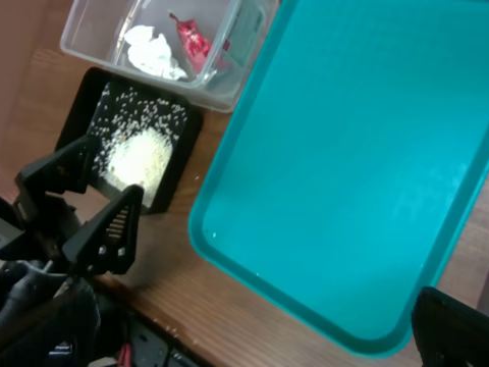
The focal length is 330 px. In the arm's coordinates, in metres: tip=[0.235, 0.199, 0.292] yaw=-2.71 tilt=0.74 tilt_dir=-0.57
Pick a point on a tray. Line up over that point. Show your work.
Tray: at (377, 107)
Going straight down, the gripper lands at: (375, 257)
Offset right in the picture ≈ 0.011 m
Offset up in the picture ≈ 0.172 m
Picture right, in the arm's axes = (cos(yaw), sin(yaw)) = (cos(-2.71), sin(-2.71)) = (-0.908, -0.418)
Picture up, in the arm's axes = (-sin(yaw), cos(yaw)) = (0.418, -0.908)
Move = offset right × picture right + offset up × picture up = 0.011 × (-0.908, -0.418) + 0.172 × (0.418, -0.908) = (0.062, -0.161) m
Target = tip + move = (0.235, 0.199) + (0.062, -0.161) = (0.297, 0.038) m
Length of the move = √(0.062² + (-0.161)²) = 0.173 m
Lined up before the move (within 0.02 m)? 0.173 ≥ 0.02, so no
